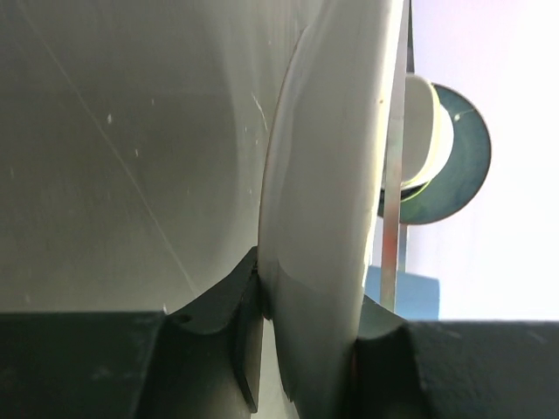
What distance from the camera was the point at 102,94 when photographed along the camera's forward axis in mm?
148

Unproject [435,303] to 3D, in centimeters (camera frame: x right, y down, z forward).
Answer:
(17.5, 10.8, 39.1)

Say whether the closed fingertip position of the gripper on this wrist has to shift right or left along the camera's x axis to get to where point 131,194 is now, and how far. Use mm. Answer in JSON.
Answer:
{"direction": "left", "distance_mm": 76}

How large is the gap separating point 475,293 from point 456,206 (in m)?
0.384

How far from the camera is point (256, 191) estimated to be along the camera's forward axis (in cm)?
29.4

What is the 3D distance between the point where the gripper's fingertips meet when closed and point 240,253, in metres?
0.129

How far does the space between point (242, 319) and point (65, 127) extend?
11.4 centimetres

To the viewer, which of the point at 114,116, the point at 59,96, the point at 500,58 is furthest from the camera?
the point at 500,58

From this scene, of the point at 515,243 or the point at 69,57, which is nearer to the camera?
the point at 69,57

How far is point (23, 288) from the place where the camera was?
12.2cm

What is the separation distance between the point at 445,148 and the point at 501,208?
46.8 centimetres

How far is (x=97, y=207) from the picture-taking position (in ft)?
0.488

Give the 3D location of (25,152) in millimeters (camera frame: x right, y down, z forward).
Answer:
(-92, -21, 121)

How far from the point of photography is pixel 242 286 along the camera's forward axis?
0.098m

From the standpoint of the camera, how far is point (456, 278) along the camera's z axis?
2.553ft

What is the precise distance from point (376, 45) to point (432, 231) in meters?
0.770

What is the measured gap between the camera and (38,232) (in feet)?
0.413

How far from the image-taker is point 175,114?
0.634 ft

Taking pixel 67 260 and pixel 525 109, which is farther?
pixel 525 109

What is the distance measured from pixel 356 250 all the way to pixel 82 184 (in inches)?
4.88

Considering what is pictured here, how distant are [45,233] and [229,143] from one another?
0.143 m

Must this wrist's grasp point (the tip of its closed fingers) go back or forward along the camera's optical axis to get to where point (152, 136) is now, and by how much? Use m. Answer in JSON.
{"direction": "forward", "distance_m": 0.029}

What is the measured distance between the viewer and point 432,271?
0.793 meters

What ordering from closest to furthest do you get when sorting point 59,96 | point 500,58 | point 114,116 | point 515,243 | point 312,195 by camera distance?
point 312,195
point 59,96
point 114,116
point 500,58
point 515,243

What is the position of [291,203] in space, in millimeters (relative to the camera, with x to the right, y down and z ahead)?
(2, -1, 80)

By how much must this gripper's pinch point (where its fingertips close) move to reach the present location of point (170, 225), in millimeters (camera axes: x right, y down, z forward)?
(-65, -10, 45)
